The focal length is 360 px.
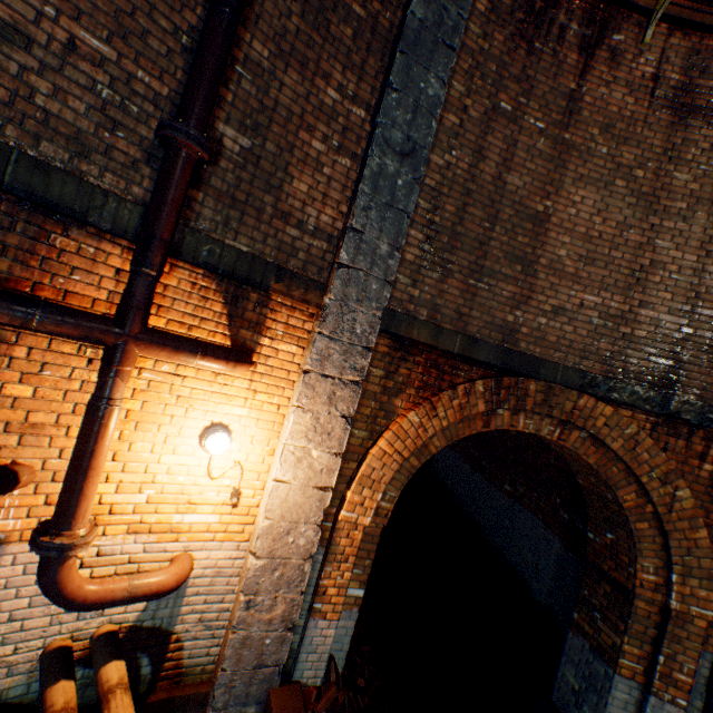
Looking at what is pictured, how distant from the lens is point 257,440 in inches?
143

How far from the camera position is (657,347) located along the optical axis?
4508 mm

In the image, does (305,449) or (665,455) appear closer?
(305,449)

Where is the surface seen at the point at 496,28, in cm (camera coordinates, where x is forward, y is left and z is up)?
(433, -170, 399)

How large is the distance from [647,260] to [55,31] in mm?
6219

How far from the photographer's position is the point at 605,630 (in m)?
4.65

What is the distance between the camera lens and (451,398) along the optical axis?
13.9ft

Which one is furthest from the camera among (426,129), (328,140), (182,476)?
(426,129)

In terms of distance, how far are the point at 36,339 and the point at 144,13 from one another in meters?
2.53

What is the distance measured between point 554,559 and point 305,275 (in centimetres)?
711

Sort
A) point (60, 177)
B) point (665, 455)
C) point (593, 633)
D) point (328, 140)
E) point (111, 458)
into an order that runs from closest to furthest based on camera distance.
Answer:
1. point (60, 177)
2. point (111, 458)
3. point (328, 140)
4. point (665, 455)
5. point (593, 633)

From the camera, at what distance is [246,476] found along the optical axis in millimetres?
3625

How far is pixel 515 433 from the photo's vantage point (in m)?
8.66

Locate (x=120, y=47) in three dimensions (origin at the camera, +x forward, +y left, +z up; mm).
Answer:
(2592, 1713, 2248)

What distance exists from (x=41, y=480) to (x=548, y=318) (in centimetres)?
538

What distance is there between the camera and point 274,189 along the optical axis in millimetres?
3428

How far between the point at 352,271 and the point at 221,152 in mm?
1571

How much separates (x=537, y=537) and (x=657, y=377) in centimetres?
461

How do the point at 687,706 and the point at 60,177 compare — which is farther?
the point at 687,706

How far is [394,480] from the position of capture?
4.27 m

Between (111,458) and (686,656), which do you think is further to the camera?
(686,656)

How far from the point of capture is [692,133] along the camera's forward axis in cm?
462

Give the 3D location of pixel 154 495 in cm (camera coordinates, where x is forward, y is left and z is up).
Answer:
(321, 182, -125)
